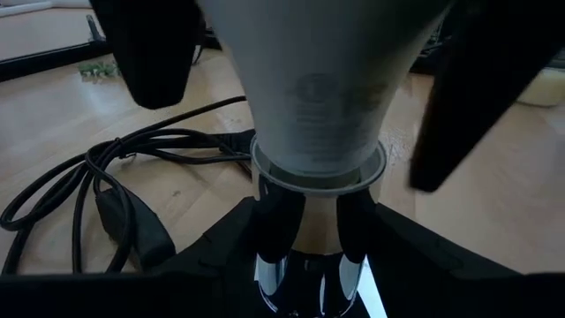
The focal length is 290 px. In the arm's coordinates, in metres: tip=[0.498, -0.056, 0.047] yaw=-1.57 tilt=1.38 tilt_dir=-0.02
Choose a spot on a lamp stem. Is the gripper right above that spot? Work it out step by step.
Lamp stem: at (313, 265)
Going straight down, the gripper lands at: (298, 288)
Gap right in the picture ≈ -0.001 m
Gap up in the picture ≈ -0.023 m (measured parallel to the ground, though from here the point appears above the landing spot)
Picture right, in the arm's axes = (cos(yaw), sin(yaw)) = (cos(-1.57), sin(-1.57)) = (0.001, -1.000)
Picture up, in the arm's axes = (-sin(yaw), cos(yaw)) = (1.000, 0.001)
Move = gap right × picture right + gap up × picture up = -0.001 × (0.001, -1.000) + (-0.023) × (1.000, 0.001) = (-0.023, 0.001) m
New position = tip + move = (0.498, -0.056) + (-0.023, 0.001) = (0.475, -0.055) m
Distance to move = √((-0.023)² + 0.001²) = 0.023 m
Lined up (within 0.02 m)? 0.023 ≥ 0.02, so no
